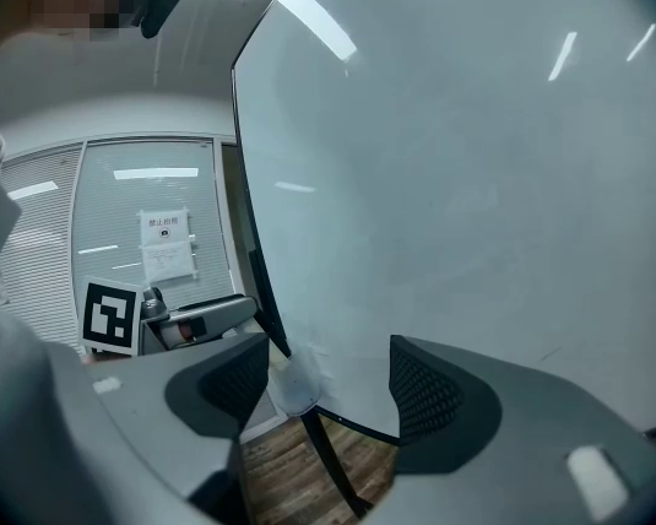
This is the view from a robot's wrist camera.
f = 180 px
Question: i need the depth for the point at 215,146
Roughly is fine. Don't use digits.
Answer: one hundred twenty-five centimetres

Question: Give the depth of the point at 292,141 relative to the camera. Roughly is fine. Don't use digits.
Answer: twenty-two centimetres

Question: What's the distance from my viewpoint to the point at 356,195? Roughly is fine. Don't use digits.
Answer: seventeen centimetres

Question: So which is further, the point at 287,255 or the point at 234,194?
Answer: the point at 234,194

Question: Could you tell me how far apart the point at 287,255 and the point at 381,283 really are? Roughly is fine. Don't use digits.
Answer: fifteen centimetres

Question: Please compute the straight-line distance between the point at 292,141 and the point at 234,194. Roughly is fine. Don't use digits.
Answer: one hundred thirty-eight centimetres

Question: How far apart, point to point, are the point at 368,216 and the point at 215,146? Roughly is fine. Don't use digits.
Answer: one hundred seventy-three centimetres

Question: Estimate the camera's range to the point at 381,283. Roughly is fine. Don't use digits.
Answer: seventeen centimetres

